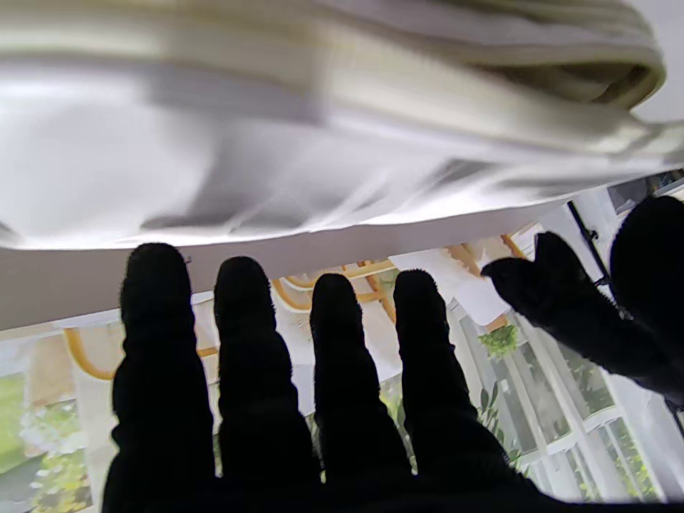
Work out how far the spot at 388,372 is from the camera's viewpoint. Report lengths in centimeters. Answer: 72.7cm from the camera.
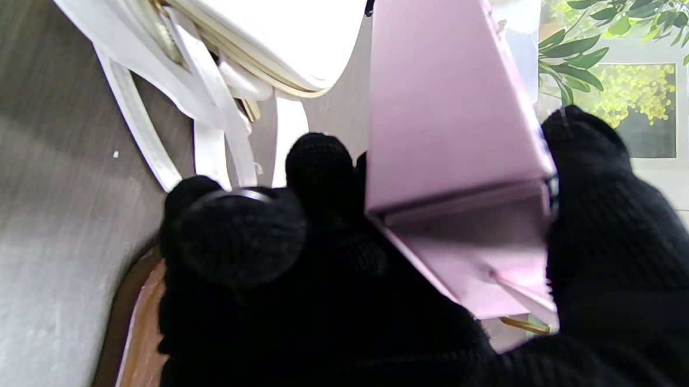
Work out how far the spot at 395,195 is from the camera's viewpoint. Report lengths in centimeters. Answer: 6.9cm from the camera.
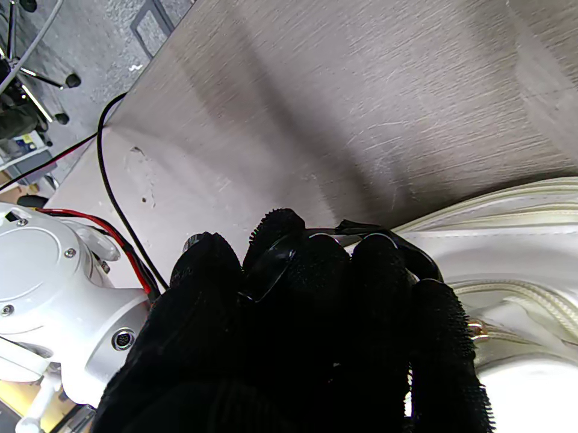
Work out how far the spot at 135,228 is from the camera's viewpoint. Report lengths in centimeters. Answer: 49.1cm from the camera.
